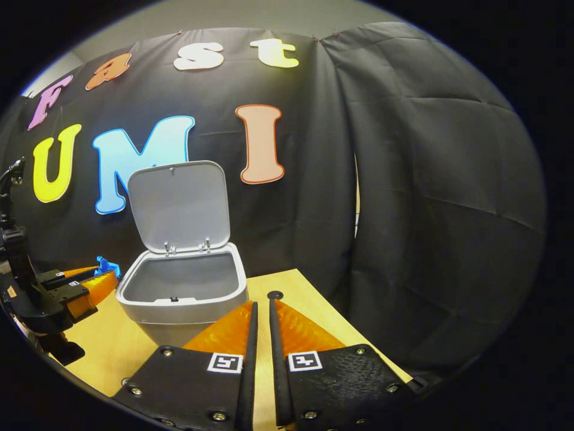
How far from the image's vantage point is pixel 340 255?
0.76m

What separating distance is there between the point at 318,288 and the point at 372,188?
0.55 metres

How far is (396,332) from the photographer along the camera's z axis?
0.53 m

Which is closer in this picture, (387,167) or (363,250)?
(387,167)

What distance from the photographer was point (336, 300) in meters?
0.83

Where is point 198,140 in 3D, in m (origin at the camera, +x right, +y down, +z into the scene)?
(-0.258, -0.263, 0.493)

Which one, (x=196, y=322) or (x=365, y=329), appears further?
(x=365, y=329)

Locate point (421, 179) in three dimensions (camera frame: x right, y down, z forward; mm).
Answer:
(410, -124, 461)

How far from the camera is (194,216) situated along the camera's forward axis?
34.1 centimetres

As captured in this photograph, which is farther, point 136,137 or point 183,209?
point 136,137

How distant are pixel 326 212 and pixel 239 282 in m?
0.53

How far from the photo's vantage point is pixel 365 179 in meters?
0.62

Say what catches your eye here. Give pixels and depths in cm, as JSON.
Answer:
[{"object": "table", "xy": [295, 287], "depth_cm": 64.2}]

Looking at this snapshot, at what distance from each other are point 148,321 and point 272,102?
0.76 meters

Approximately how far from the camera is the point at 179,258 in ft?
1.12

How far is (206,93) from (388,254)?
2.825ft

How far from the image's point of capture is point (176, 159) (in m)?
0.47

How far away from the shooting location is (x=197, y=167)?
30.6 centimetres
